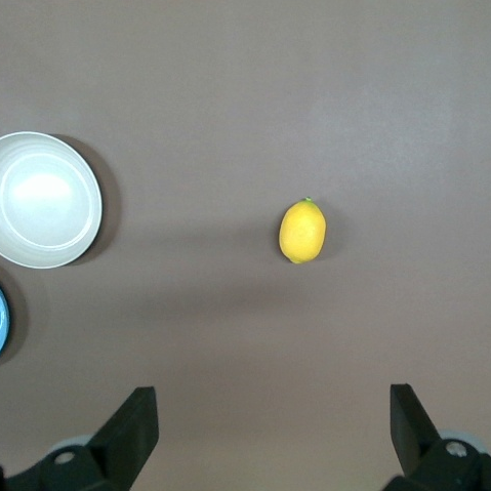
[request] Looking at the image, is the lemon situated on the gripper's left or right?
[reply] right
[request] Where does the lemon lie vertically with respect to the gripper's line of approach, according to the wrist camera, in cm? Roughly is fine. Write numbers in words.
[reply] up: five centimetres
